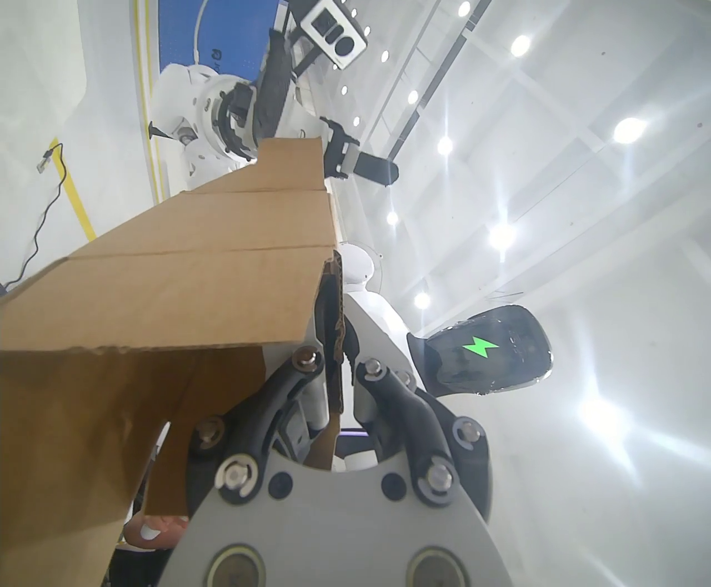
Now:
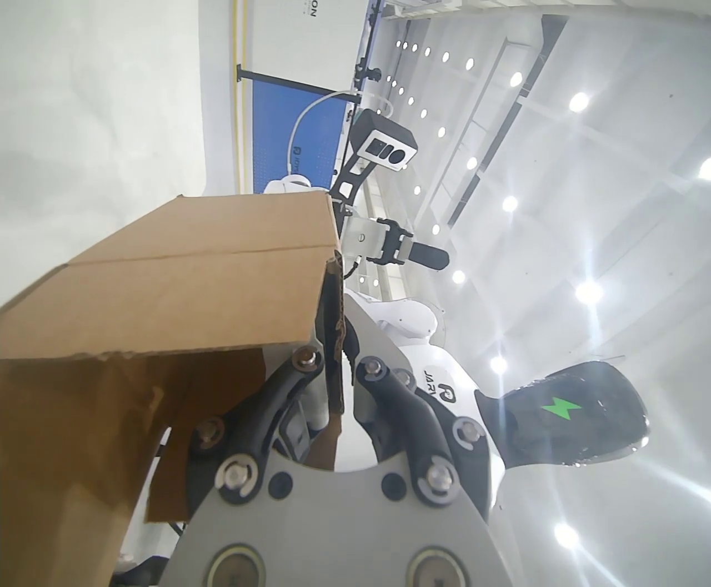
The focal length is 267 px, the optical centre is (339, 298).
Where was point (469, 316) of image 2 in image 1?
[399, 257]
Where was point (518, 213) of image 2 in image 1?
[452, 156]
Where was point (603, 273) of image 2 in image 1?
[516, 220]
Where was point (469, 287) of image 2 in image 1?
[401, 228]
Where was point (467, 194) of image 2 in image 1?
[405, 131]
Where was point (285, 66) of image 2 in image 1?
out of view
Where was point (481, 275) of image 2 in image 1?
[412, 218]
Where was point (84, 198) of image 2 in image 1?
out of view
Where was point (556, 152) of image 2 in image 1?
[492, 96]
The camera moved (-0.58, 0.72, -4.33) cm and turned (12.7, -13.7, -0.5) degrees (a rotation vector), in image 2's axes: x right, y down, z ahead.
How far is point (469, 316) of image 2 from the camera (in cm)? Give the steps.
Match in image 1: (399, 257)
Lens distortion: small
Corrected for the turn = (399, 257) rotated by (-12.7, 13.7, 0.5) degrees = (471, 317)
Parallax in x = 471 - 469 = 2 px, too small to triangulate
Estimated depth: about 506.5 cm
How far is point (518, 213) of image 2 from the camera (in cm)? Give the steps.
Match in image 1: (452, 156)
Lens distortion: small
Corrected for the turn = (452, 156) rotated by (-12.7, 13.7, 0.5) degrees = (523, 213)
Parallax in x = 523 - 518 = 5 px, too small to triangulate
Estimated depth: about 451.9 cm
